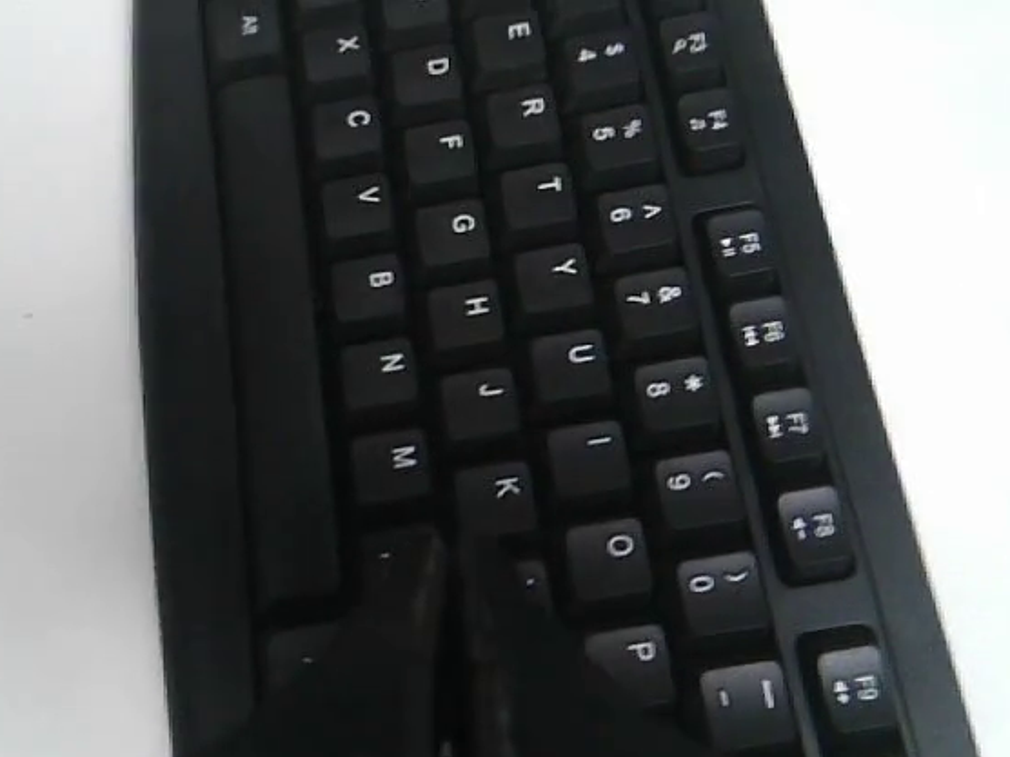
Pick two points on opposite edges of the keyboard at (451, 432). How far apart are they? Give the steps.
Actual size: about 14.7 cm
Edges: (148, 432), (883, 432)
Size in pixels = 883 - 148 = 735 px
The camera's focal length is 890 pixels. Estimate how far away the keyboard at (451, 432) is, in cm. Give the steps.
Distance = focal length * actual size / size in pixels = 890 * 14.7 / 735 = 17.8 cm
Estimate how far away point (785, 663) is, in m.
0.16
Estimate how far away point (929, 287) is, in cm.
20.0
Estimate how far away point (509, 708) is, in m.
0.07
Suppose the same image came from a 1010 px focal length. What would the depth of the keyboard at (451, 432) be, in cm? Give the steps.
Distance = focal length * actual size / size in pixels = 1010 * 14.7 / 735 = 20.2 cm
